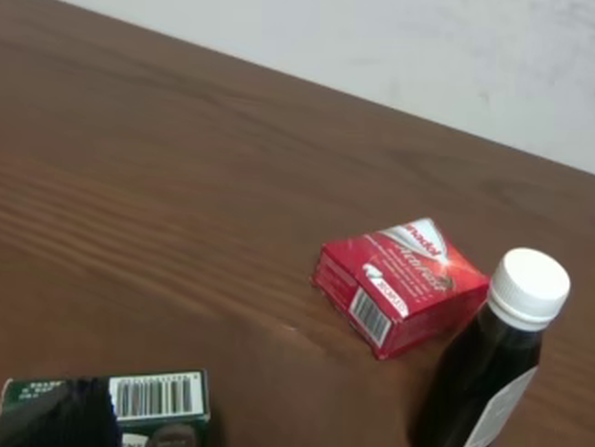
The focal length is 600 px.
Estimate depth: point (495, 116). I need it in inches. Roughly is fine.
~23 in
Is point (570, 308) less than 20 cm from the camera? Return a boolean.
false
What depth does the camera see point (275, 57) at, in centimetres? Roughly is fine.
~64 cm
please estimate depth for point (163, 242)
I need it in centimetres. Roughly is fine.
~39 cm
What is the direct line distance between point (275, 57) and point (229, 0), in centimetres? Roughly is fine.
~7 cm
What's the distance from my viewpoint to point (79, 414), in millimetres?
~93 mm
